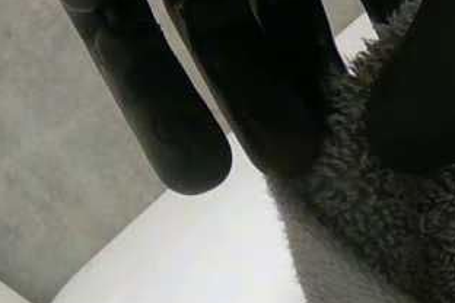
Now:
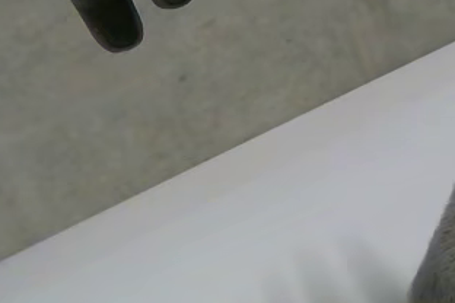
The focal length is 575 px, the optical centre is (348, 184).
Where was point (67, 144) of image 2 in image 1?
[118, 124]
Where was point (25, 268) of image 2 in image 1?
[119, 258]
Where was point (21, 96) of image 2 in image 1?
[57, 86]
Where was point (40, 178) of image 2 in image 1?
[100, 167]
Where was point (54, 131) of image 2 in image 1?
[101, 114]
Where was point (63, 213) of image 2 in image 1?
[133, 197]
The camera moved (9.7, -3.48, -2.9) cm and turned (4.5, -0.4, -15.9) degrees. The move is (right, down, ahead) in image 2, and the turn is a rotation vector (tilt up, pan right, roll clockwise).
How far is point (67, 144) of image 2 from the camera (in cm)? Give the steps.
Match in image 1: (118, 124)
Lens distortion: small
Corrected for the turn = (118, 124) rotated by (-4.5, 0.4, 15.9) degrees = (143, 110)
Disparity in x = 143 - 67 = 76 px
Pixels from centre = 143 - 348 = -205 px
Depth = (focal length * move right - pixels from centre * move ahead) / disparity = (575 * 9.7 - (-205) * (-2.9)) / 76 = (5577.5 - 594.5) / 76 = 4983 / 76 = 65.6 cm
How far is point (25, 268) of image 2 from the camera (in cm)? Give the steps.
Match in image 1: (119, 258)
Lens distortion: small
Corrected for the turn = (119, 258) rotated by (-4.5, 0.4, 15.9) degrees = (104, 238)
Disparity in x = 104 - 25 = 79 px
Pixels from centre = 104 - 348 = -244 px
Depth = (focal length * move right - pixels from centre * move ahead) / disparity = (575 * 9.7 - (-244) * (-2.9)) / 79 = (5577.5 - 707.6) / 79 = 4869.9 / 79 = 61.6 cm
